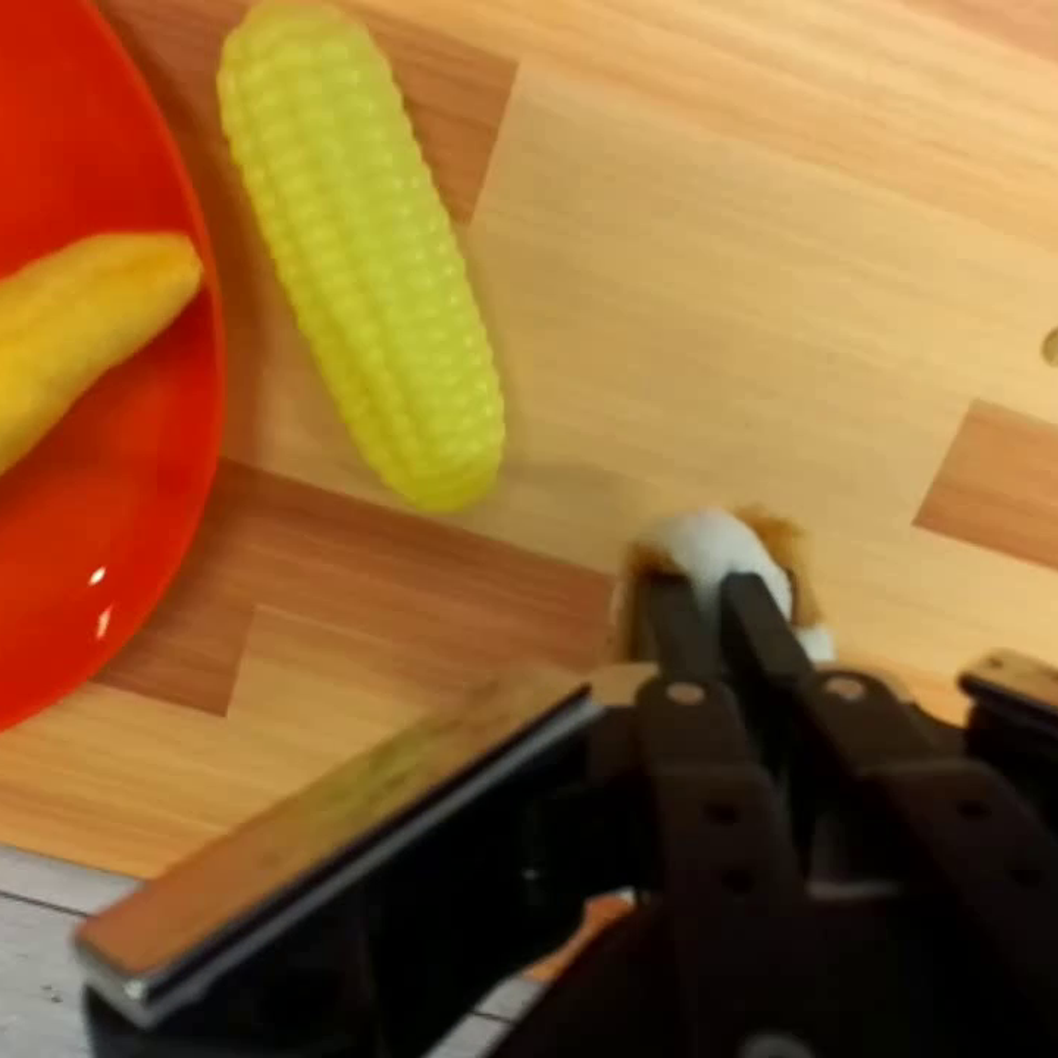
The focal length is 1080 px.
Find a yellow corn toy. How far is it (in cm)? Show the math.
Pixel: (328, 156)
Endpoints: (283, 286), (448, 220)
Apparent span = sqrt((448 - 283)^2 + (286 - 220)^2) = 178 px
Actual span: about 3.1 cm
Depth = focal length * actual span / apparent span = 1080 * 3.1 / 178 = 18.8 cm
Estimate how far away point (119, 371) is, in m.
0.216
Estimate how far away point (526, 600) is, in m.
0.241
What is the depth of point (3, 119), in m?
0.198
